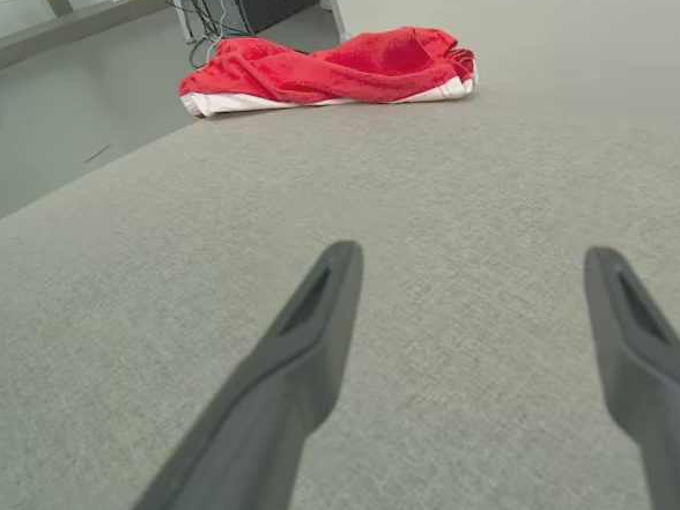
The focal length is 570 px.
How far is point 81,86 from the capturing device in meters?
2.22

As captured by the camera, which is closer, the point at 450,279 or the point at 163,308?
the point at 450,279

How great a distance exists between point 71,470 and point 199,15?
2210 mm

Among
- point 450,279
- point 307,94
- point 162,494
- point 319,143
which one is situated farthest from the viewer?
point 307,94

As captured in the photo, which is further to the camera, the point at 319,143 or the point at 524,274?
the point at 319,143

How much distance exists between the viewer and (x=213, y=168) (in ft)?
1.40

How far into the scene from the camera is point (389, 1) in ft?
2.91

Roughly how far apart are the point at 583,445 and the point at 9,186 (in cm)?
175.7

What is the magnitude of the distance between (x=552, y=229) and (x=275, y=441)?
0.692 feet

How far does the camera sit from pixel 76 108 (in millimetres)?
2032

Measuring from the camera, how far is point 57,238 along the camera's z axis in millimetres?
407

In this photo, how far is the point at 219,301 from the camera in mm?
289

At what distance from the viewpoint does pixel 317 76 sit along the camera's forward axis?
0.47 m

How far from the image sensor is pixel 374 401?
0.21 meters

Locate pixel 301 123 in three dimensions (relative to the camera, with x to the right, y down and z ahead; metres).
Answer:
(-0.029, -0.104, 0.457)

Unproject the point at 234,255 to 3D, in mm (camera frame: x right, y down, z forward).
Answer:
(-54, 0, 319)

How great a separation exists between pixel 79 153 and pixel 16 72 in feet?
4.22
